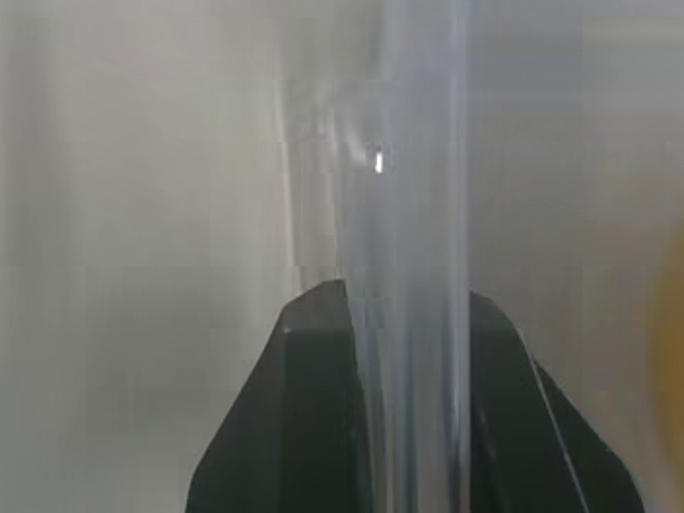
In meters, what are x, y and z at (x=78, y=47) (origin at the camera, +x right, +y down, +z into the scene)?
(-0.041, -0.033, 0.118)

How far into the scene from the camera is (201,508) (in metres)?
0.07

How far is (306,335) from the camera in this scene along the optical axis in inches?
2.99

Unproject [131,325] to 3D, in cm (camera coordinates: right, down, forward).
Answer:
(-3.2, 1.1, 11.7)

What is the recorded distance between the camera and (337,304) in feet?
0.27

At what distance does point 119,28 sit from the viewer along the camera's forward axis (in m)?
0.12

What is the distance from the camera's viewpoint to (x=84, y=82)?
0.387 ft

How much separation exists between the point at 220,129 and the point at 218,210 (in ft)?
0.04

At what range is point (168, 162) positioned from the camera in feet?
0.39

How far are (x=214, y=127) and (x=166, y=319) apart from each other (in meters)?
0.03

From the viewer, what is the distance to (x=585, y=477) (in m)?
0.07

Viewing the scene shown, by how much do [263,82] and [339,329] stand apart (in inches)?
2.39

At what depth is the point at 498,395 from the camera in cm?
7.3

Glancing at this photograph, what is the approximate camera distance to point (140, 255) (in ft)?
0.39

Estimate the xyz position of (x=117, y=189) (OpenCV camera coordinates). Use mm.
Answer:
(-35, -10, 118)

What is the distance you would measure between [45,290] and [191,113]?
0.115 feet
